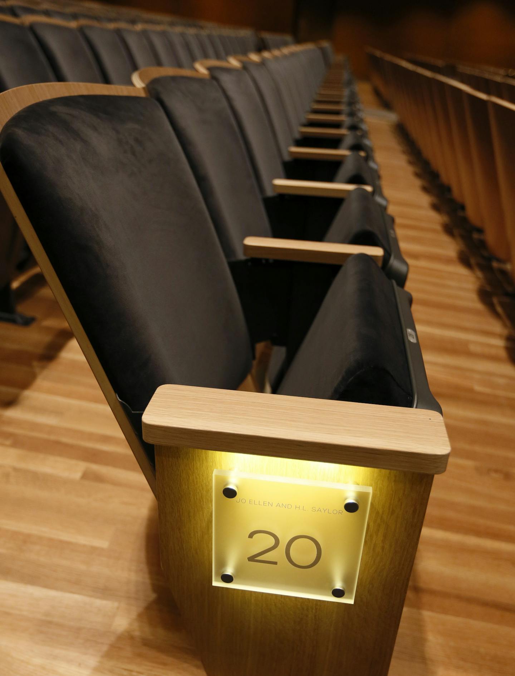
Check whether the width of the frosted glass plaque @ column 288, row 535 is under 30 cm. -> yes
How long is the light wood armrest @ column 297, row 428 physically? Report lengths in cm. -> About 29.6 cm, I think.
